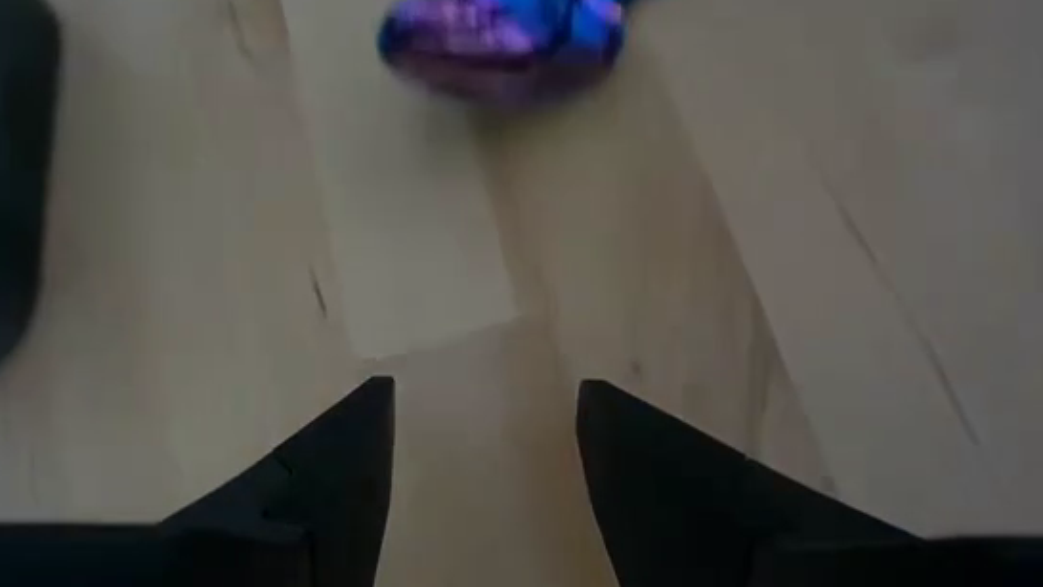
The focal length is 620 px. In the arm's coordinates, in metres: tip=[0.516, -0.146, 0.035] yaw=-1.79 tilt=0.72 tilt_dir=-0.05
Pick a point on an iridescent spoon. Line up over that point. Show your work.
Iridescent spoon: pixel (503, 35)
Spot straight below the gripper: (506, 437)
Gap right in the picture: about 0.004 m
Gap up in the picture: about 0.082 m
Picture right, in the arm's axes = (cos(yaw), sin(yaw)) = (cos(-1.79), sin(-1.79)) = (-0.217, -0.976)
Picture up, in the arm's axes = (-sin(yaw), cos(yaw)) = (0.976, -0.217)
Move = gap right * picture right + gap up * picture up = 0.004 * (-0.217, -0.976) + 0.082 * (0.976, -0.217) = (0.079, -0.022) m
Goal = tip + move = (0.516, -0.146) + (0.079, -0.022) = (0.595, -0.168) m
Distance to move = sqrt(0.079^2 + (-0.022)^2) = 0.082 m
Lined up to begin with (within 0.02 m)? 0.082 >= 0.02, so no
